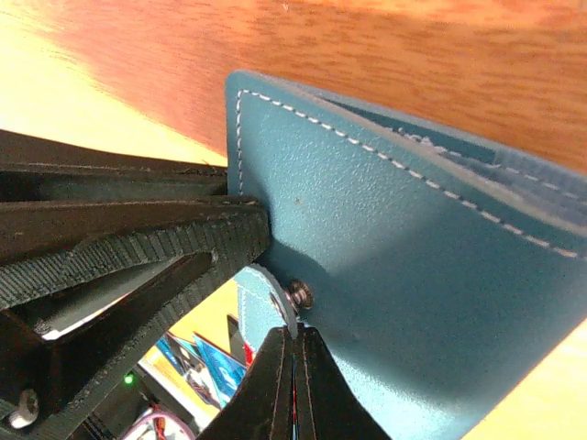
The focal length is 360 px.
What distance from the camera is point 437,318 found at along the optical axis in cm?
6.7

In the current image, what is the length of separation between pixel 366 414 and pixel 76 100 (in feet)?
0.555

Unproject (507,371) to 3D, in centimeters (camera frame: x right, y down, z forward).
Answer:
(4.0, 2.8, 6.6)

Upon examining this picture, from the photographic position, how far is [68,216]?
6.4 cm

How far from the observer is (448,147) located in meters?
0.063

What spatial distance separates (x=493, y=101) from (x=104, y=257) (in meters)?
0.072

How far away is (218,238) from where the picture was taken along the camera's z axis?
0.261 feet

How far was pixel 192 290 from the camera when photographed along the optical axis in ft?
0.284

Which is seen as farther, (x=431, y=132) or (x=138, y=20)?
(x=138, y=20)

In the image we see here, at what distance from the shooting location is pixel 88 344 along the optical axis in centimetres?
8.7

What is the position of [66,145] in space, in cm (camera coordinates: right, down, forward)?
(-5.1, -1.6, 8.0)

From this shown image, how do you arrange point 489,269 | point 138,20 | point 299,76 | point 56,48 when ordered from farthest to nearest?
point 56,48 > point 138,20 > point 299,76 > point 489,269

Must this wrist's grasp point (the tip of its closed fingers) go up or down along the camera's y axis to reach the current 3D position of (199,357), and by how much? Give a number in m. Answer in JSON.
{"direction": "down", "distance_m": 0.066}

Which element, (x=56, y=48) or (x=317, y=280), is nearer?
(x=317, y=280)

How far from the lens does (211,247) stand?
8.0 cm

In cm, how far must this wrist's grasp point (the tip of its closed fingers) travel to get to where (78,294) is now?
6.1

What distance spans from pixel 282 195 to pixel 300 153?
0.042ft

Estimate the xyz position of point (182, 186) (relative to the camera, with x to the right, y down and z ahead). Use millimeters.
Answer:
(-27, -8, 89)

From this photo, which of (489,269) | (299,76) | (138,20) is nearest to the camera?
(489,269)

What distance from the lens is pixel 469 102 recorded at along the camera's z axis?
60mm

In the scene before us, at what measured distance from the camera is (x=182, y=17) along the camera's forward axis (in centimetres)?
9.1

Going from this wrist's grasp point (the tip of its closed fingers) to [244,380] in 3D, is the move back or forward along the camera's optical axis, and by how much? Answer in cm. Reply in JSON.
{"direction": "back", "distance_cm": 3.0}

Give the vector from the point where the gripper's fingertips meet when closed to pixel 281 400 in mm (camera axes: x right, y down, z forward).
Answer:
(-2, -2, -33)

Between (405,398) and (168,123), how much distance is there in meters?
0.108

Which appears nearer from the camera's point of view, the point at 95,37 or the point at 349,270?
the point at 349,270

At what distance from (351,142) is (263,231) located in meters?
0.035

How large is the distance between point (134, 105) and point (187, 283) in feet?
0.255
